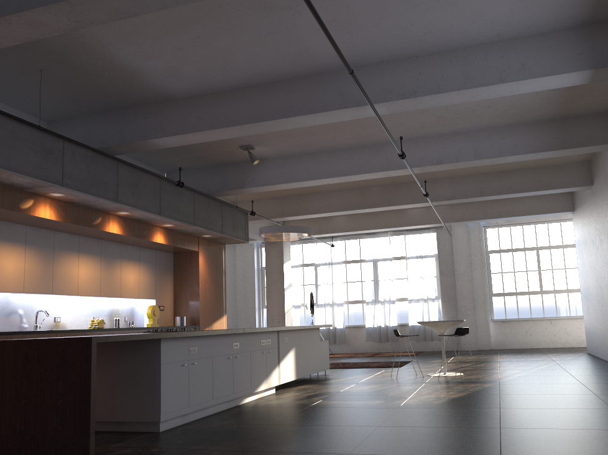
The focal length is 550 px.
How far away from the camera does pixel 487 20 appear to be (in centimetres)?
560

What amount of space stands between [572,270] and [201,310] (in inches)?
446

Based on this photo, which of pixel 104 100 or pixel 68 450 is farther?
pixel 104 100

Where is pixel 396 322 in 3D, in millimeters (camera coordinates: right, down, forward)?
(2882, 2968, 17004)

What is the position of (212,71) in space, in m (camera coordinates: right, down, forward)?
(-1.08, -1.83, 6.56)

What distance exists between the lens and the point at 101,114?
302 inches

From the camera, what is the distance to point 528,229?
1653cm

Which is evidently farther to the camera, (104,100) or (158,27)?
(104,100)

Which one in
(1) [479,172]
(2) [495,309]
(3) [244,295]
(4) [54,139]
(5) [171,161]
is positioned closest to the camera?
(4) [54,139]

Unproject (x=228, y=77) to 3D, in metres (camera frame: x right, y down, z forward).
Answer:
(-0.91, -1.81, 6.71)

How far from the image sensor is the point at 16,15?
14.5ft

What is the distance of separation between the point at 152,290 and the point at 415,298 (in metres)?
9.47

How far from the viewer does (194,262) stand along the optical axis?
10488 mm

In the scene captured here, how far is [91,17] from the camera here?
448 centimetres

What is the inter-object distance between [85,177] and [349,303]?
12.0m

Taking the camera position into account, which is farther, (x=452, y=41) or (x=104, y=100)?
(x=104, y=100)

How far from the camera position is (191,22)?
18.1 ft

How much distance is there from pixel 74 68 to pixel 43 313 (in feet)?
11.5

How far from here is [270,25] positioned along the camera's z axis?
18.3ft

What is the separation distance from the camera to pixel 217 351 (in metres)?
6.49

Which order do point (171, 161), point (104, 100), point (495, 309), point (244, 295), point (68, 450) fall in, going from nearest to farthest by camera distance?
1. point (68, 450)
2. point (104, 100)
3. point (171, 161)
4. point (495, 309)
5. point (244, 295)

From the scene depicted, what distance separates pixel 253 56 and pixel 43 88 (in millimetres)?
2704

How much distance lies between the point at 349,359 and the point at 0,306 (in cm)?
926
